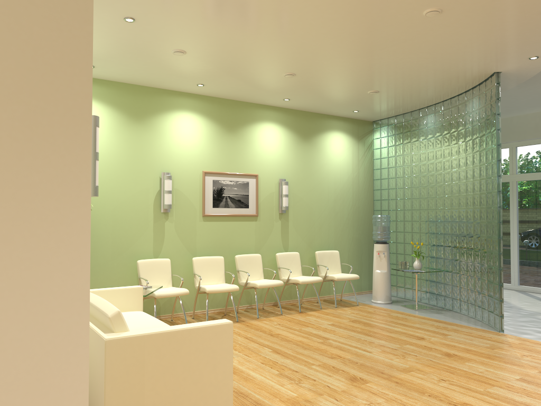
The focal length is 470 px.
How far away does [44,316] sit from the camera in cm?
223

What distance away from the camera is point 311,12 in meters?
4.32

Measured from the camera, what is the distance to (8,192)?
2163 millimetres

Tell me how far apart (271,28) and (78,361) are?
3.59m

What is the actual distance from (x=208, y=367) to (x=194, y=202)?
416 centimetres

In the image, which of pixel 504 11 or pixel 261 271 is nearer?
pixel 504 11

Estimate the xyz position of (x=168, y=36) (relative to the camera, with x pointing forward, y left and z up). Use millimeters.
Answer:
(4894, 1068, 1736)

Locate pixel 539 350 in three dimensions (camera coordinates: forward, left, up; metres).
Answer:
(5.18, -2.97, -1.63)

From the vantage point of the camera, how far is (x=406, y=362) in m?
4.73

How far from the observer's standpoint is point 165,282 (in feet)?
21.6

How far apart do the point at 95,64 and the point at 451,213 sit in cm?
557

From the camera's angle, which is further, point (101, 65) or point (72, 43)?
point (101, 65)

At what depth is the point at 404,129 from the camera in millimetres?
8498

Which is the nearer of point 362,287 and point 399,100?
point 399,100

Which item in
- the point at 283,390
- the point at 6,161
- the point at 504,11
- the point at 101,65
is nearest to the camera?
the point at 6,161

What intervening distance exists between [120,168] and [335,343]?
12.1ft

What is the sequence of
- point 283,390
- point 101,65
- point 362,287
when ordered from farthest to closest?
point 362,287
point 101,65
point 283,390

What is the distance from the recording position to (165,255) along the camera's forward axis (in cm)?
683

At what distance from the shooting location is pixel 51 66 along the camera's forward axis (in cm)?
228

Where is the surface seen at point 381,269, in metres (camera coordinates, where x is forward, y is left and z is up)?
(8.02, -1.90, -1.13)

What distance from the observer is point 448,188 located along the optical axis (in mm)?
7452

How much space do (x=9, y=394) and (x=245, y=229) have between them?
18.1 ft

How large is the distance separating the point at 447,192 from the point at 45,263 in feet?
21.5
